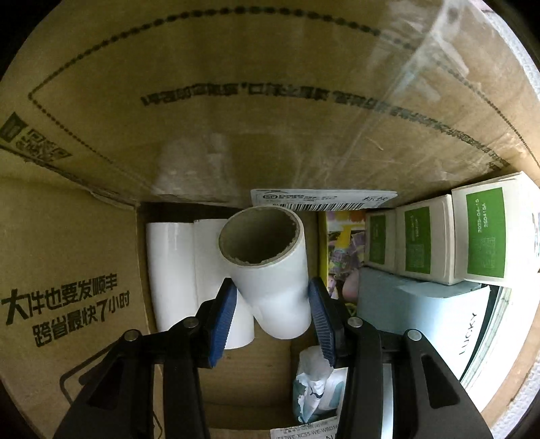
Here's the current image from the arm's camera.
Input: Depth check: is the spot at (419, 195) in front of the spot at (361, 254) from the camera's point of view?
Output: yes
Input: How far into the scene is the spot at (276, 316), counting from the camera? Measure in millimeters. Reply in plain English.
Output: The spot at (276, 316) has a depth from the camera of 106 mm.
Input: Distance of the spot at (125, 204) from the lens? Measure in millimeters. Reply in plain English.
Output: In camera coordinates, the spot at (125, 204) has a depth of 117 mm.
Input: What distance is the spot at (143, 214) from the camera at? Measure in millimeters. Reply in plain English.
Output: From where the picture was taken, the spot at (143, 214) is about 140 mm away.
Input: From the camera, how far is the spot at (371, 176)? Measure in millimeters. Reply in plain English.
Output: The camera's distance to the spot at (371, 176) comes out to 87 mm.
Input: Need depth of the spot at (406, 213) from the camera. Measure in millimeters. Reply in plain English.
Output: The z-distance from the camera to the spot at (406, 213) is 121 mm.
